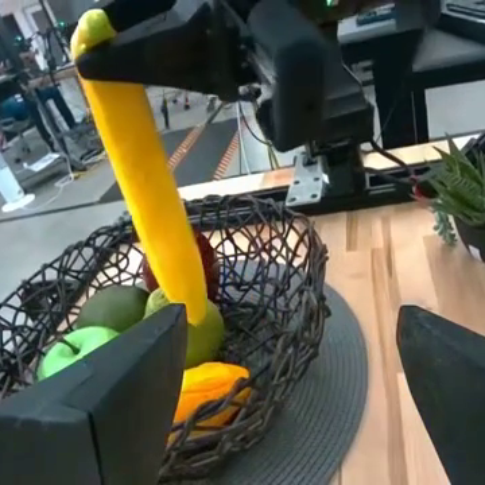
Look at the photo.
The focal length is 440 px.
The gripper tips — how far from the pear at 202,334 in inches? Answer: 10.5 inches.
